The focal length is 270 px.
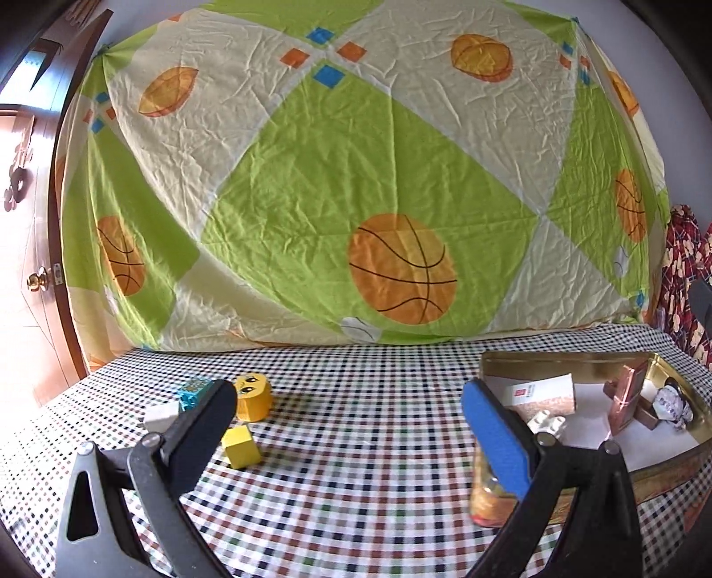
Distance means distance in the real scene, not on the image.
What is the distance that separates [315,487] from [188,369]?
319mm

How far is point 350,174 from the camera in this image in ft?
1.127

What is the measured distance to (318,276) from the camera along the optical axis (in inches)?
15.08

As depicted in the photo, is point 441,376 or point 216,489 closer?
point 216,489

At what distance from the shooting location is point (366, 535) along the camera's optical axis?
0.136 metres

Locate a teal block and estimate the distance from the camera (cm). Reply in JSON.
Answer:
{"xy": [192, 391], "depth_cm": 27.4}

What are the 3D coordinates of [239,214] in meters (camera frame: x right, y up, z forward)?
(-0.158, 0.130, 0.360)

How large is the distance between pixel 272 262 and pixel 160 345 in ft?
0.924

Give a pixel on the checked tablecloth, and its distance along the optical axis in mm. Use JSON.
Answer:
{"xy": [347, 445], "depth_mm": 234}

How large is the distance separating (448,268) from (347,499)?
0.319 metres

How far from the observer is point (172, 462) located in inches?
2.22

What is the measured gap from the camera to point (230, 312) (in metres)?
0.427

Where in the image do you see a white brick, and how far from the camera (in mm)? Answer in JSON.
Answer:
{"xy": [548, 423], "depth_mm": 157}

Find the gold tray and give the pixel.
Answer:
(668,471)

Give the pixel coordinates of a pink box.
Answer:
(625, 397)

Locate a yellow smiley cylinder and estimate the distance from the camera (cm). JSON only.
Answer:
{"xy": [252, 397], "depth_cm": 26.4}

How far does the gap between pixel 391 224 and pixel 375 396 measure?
0.226 m

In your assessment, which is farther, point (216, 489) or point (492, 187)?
point (492, 187)

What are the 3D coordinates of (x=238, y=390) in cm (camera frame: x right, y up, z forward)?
(-12.2, -9.6, 27.6)

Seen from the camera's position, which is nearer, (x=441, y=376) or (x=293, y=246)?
(x=441, y=376)

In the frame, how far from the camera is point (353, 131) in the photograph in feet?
1.074

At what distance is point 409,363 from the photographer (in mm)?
380

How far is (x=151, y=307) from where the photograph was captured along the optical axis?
411 mm
